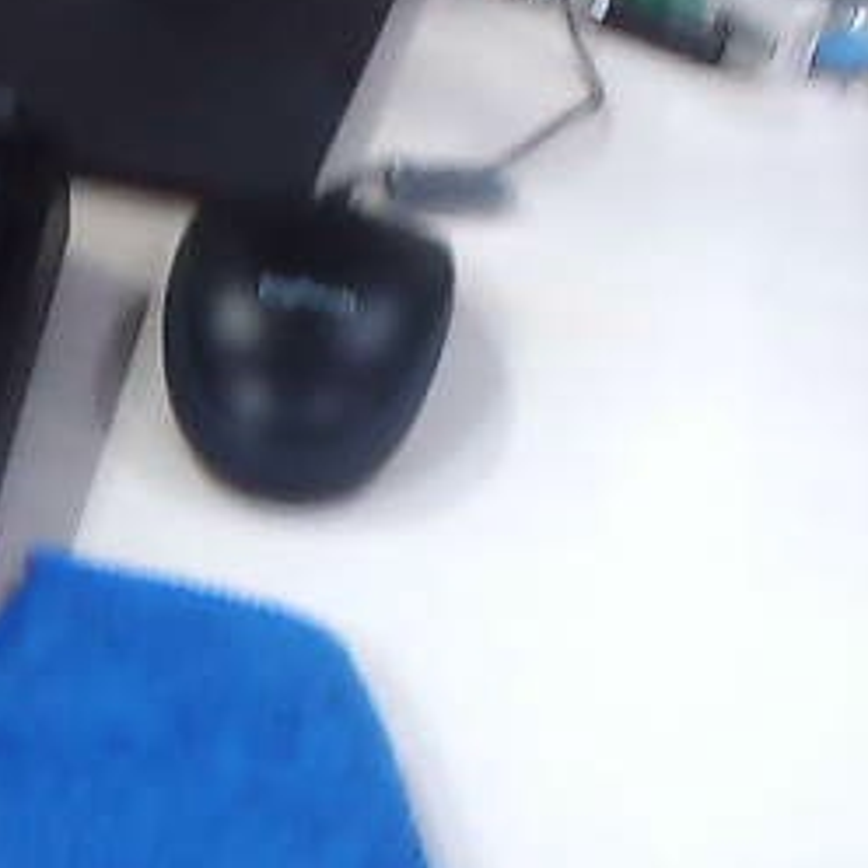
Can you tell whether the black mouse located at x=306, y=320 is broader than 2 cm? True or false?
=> true
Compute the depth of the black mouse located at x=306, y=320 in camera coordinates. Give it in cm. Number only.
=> 32.1
